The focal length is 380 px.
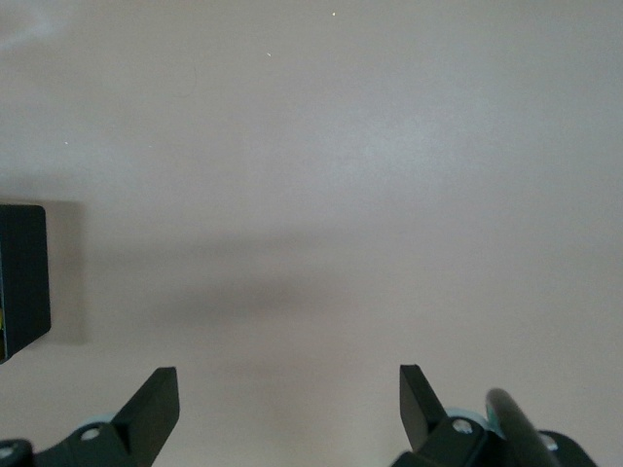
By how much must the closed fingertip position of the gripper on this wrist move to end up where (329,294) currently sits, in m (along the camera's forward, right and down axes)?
(0.466, 0.037, 0.039)

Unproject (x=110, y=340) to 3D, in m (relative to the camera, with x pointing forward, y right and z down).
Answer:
(0.661, -0.360, 0.186)

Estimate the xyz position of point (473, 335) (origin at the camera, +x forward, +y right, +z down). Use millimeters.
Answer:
(627, 267, 168)

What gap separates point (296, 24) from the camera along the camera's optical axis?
0.573 metres

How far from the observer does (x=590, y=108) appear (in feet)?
1.867

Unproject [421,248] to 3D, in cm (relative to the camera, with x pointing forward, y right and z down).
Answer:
(61.2, 17.4, 2.2)

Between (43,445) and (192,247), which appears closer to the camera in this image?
(192,247)

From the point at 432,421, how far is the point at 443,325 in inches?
21.75

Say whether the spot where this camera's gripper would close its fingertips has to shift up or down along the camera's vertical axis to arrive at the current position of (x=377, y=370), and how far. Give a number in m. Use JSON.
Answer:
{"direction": "down", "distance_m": 0.172}

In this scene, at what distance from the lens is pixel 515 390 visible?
63.7 cm

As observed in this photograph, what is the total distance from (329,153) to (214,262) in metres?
0.262

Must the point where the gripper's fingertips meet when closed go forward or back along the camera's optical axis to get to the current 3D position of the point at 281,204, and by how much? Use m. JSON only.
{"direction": "forward", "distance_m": 0.449}

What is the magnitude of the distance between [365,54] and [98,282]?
582mm

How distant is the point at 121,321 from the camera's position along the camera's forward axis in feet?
2.152

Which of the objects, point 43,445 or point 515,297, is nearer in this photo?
point 515,297

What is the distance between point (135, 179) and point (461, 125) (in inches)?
20.91

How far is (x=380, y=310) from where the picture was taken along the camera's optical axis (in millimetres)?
629

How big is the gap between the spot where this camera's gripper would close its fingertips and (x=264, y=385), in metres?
0.540

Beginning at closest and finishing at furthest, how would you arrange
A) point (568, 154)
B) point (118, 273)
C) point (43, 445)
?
point (568, 154) → point (118, 273) → point (43, 445)

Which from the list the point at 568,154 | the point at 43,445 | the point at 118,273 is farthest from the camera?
the point at 43,445

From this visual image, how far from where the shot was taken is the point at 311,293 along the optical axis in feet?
2.070

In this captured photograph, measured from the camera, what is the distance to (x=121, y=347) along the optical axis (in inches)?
26.08

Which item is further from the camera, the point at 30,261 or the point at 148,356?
the point at 148,356

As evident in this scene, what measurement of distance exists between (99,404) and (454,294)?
65.9 centimetres

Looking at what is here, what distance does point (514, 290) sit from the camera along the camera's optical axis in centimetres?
61.4

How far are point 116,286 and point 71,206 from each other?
0.154 m

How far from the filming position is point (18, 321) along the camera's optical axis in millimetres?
576
